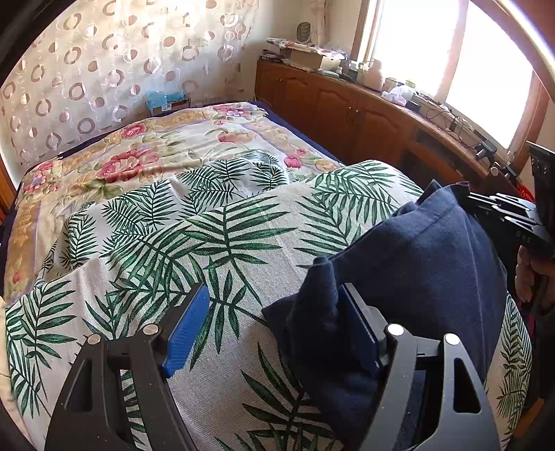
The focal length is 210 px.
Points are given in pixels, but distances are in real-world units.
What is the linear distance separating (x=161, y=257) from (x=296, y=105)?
1.591 m

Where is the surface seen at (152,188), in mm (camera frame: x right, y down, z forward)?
(-249, -92, 386)

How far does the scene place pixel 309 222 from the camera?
0.582 feet

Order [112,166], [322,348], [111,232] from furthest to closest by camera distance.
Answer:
[112,166]
[111,232]
[322,348]

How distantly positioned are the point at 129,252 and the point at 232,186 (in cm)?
34.1

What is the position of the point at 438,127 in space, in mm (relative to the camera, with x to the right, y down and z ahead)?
(956, -611, 841)

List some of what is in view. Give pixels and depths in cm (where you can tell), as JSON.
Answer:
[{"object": "navy garment", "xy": [416, 270]}, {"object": "palm-leaf cloth", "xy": [222, 243], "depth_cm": 15.3}]

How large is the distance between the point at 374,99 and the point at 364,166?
102.4cm

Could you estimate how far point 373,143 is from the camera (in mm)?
1055

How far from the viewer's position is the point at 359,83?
1129 mm

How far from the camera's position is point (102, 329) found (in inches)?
3.79

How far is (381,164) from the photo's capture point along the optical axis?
268 mm

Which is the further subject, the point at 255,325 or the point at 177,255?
the point at 177,255

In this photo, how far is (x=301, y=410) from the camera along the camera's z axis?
8.9 cm

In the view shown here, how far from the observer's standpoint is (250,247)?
0.155 metres

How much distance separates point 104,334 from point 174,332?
0.264 ft

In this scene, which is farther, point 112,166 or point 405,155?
point 405,155

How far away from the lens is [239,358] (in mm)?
106
